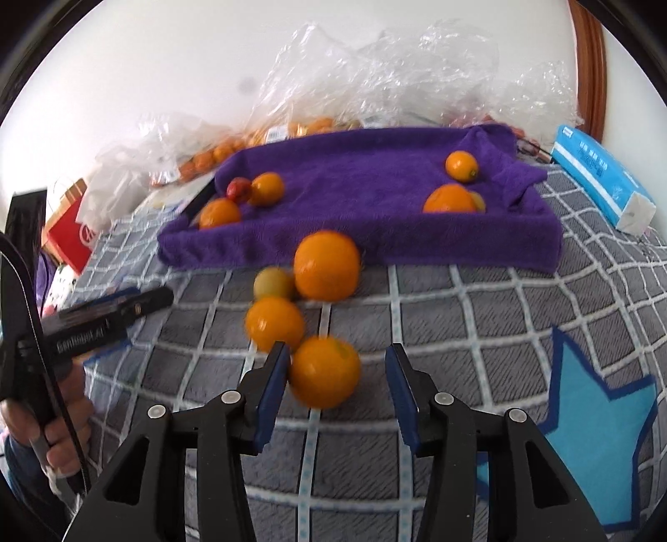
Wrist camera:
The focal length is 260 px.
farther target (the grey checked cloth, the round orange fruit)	the grey checked cloth
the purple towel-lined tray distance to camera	164 millimeters
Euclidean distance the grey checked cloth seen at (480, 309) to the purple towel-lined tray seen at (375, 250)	75 millimeters
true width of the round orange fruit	30 millimeters
